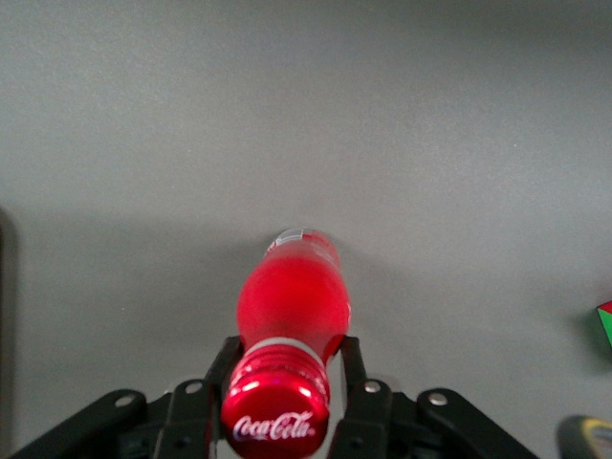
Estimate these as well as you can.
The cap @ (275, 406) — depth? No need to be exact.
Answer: Around 10 cm.
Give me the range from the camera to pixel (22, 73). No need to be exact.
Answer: Around 25 cm.
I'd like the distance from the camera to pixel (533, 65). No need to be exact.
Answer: Around 26 cm.
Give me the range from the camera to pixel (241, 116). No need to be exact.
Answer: Around 26 cm.
